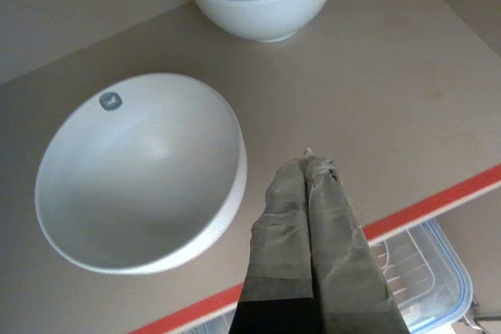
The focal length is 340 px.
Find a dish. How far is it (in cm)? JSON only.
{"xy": [139, 173], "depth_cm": 22.1}
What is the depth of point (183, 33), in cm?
30.2
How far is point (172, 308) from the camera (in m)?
0.211
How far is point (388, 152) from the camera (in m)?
0.229
